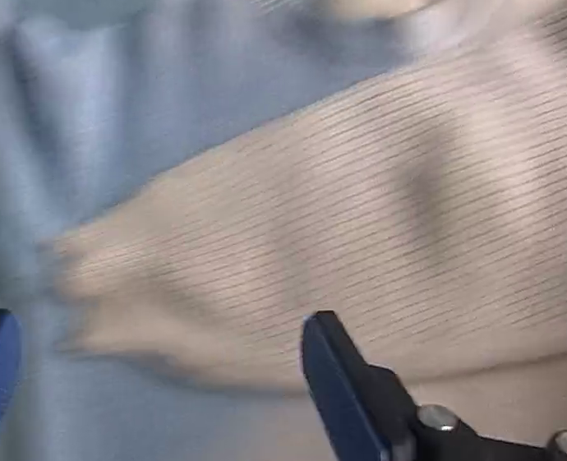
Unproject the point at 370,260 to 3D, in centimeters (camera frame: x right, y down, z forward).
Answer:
(6.3, 2.2, 36.5)

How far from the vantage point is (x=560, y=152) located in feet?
1.157

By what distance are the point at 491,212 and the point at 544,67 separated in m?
0.142

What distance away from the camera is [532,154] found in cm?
35.5

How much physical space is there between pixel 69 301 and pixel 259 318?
0.601ft

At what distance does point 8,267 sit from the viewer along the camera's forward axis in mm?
464

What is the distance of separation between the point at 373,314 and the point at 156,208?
0.610 ft

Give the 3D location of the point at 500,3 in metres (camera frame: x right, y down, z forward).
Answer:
(0.204, -0.193, 0.394)

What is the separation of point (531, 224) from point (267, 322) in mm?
211

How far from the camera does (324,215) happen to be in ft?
1.221

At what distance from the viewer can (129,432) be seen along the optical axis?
40.2cm

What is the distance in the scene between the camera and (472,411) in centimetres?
35.8

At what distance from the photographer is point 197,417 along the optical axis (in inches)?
15.68

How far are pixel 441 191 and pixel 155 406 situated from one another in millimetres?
286

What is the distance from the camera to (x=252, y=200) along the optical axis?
0.382m

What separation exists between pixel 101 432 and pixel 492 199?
0.372 m

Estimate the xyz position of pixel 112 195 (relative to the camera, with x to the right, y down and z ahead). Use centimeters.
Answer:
(-15.6, -3.2, 44.7)

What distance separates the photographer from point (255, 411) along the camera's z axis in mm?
393
